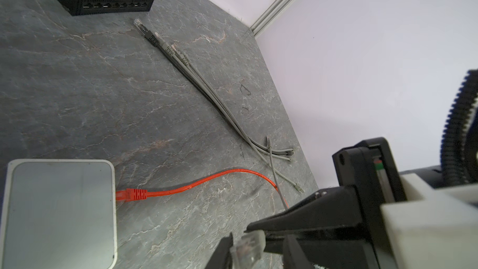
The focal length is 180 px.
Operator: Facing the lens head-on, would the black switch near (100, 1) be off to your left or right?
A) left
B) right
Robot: B
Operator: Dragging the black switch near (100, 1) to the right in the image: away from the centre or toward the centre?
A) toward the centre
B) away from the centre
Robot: A
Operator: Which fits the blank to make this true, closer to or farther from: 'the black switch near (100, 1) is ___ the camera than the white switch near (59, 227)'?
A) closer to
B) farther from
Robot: B
